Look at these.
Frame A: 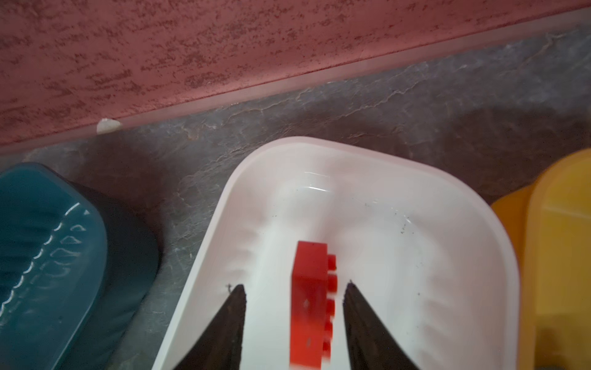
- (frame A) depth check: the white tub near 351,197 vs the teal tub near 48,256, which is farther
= teal tub
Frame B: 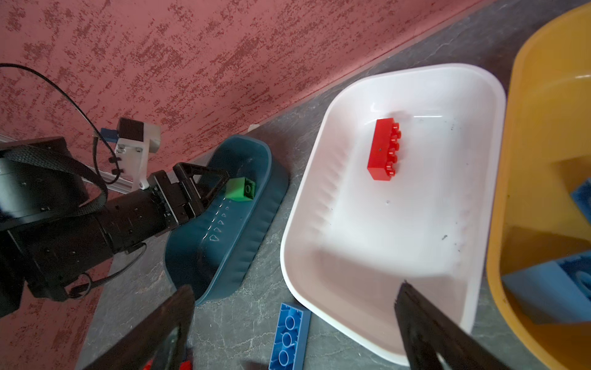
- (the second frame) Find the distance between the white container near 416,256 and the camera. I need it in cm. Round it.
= 21
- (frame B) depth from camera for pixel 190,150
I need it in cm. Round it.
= 59
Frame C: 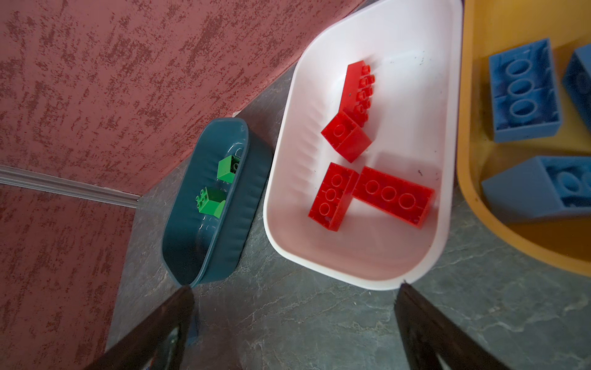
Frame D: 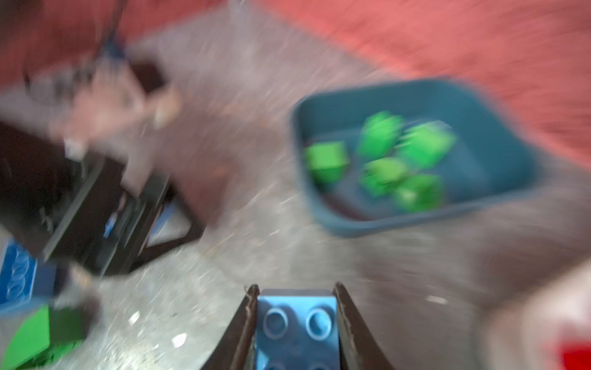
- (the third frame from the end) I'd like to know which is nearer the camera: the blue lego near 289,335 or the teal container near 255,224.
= blue lego
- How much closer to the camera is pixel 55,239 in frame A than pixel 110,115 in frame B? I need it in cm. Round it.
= 25
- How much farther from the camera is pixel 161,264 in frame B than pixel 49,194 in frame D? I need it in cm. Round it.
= 35
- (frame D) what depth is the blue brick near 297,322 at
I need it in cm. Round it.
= 7
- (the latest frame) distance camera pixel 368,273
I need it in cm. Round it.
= 21
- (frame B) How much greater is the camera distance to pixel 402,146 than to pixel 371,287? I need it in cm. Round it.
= 4
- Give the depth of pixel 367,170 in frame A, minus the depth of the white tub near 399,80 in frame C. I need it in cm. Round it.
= -10
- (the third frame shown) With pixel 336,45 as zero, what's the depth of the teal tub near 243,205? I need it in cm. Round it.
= 5
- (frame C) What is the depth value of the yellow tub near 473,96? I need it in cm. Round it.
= 14
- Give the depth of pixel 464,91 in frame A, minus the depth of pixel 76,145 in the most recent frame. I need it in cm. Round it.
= 5
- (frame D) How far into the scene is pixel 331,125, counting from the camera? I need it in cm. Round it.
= 29
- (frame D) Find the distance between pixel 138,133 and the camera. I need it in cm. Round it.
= 31
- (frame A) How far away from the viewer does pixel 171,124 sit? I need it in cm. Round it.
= 25
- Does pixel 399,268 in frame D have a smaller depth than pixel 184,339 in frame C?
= no
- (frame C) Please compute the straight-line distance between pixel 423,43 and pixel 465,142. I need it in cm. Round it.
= 15
